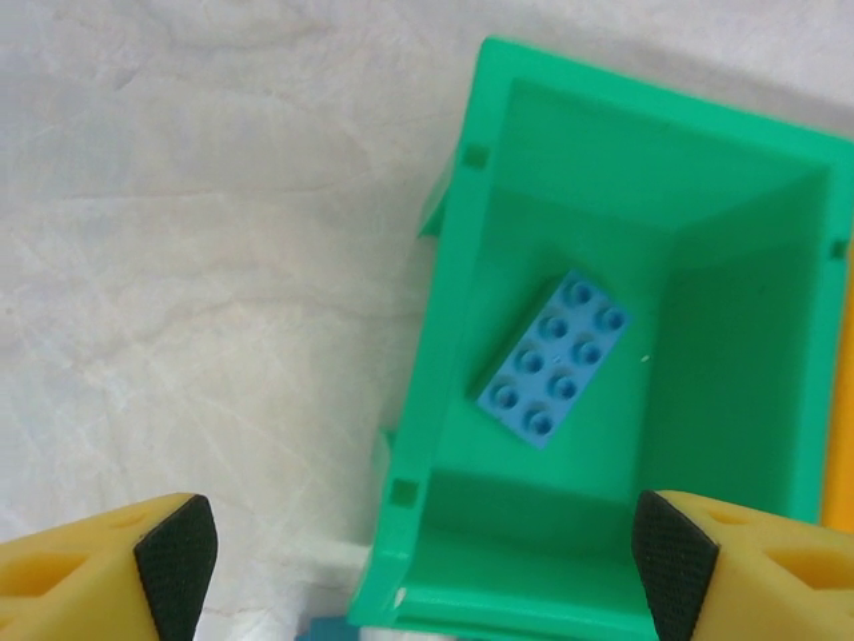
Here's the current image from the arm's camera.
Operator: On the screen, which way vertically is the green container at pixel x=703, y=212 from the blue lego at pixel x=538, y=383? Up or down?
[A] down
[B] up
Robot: [B]
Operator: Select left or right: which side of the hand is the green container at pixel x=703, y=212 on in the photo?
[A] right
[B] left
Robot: [A]
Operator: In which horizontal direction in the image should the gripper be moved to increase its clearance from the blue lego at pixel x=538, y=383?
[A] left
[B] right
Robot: [A]
